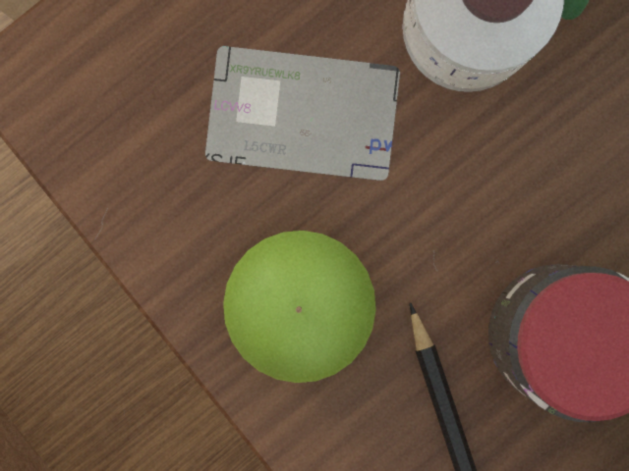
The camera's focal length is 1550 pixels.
Prompt: Quick one: depth of the jar at (565,340)?
Response: 62.1 centimetres

Prompt: Quick one: depth of the spot at pixel (598,152)?
Response: 72.5 centimetres

Prompt: Quick one: depth of the spot at pixel (485,332)?
Response: 72.4 centimetres

Prompt: Quick one: depth of the spot at pixel (10,386)?
Response: 159.5 centimetres

Prompt: Quick one: depth of the card at (302,113)?
Response: 72.4 centimetres

Prompt: Quick one: depth of the spot at pixel (356,305)?
Response: 67.0 centimetres

Prompt: Looking at this photo, what's the depth of the spot at pixel (306,32)?
Response: 72.5 centimetres

